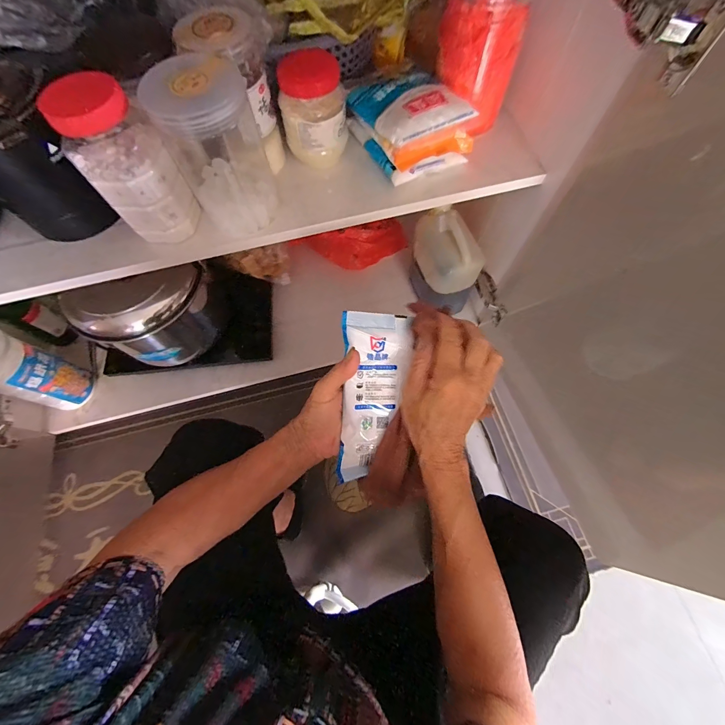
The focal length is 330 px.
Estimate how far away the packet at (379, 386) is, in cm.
32.8
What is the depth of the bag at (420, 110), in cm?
41.2
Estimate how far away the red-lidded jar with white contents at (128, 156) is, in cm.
36.0
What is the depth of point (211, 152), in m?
0.327
